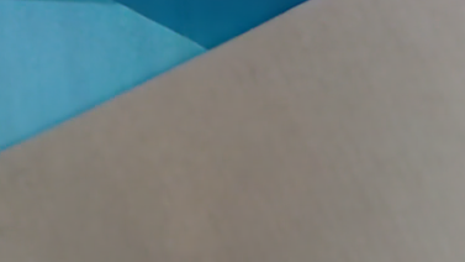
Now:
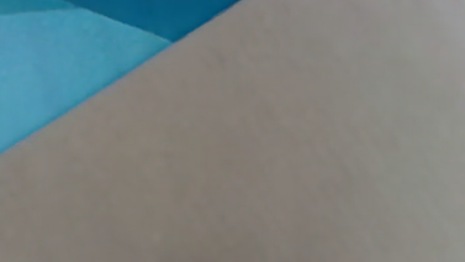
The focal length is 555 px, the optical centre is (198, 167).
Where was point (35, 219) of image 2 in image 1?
[45, 212]
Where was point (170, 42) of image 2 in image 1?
[205, 49]
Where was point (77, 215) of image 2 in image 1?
[88, 213]
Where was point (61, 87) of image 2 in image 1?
[89, 81]
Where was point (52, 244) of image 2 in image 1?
[59, 240]
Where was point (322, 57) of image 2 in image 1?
[359, 81]
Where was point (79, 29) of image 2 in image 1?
[114, 25]
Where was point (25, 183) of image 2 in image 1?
[40, 174]
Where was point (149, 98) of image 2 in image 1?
[177, 102]
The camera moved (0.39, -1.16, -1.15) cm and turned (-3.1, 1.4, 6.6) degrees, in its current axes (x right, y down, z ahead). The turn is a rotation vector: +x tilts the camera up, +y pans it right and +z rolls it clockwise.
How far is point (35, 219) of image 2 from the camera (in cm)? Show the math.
Match in image 1: (45, 212)
Lens distortion: small
Without the rotation = (45, 212) rotated by (3.1, -1.4, -6.6) degrees = (35, 200)
Shift in y = 200 − 219 = -19 px
Pixels from centre = 200 − 167 = 33 px
Depth = (focal length × move down − pixels from centre × move ahead) ÷ shift = (555 × (-1.16) − 33 × (-1.15)) ÷ (-19) = (-643.8 − (-37.95)) ÷ (-19) = -605.85 ÷ (-19) = 31.9 cm
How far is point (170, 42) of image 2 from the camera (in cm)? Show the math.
Match in image 1: (205, 49)
Lens distortion: small
Without the rotation = (205, 49) rotated by (3.1, -1.4, -6.6) degrees = (176, 18)
Shift in y = 18 − 42 = -24 px
Pixels from centre = 18 − 167 = -149 px
Depth = (focal length × move down − pixels from centre × move ahead) ÷ shift = (555 × (-1.16) − (-149) × (-1.15)) ÷ (-24) = (-643.8 − 171.35) ÷ (-24) = -815.15 ÷ (-24) = 34.0 cm
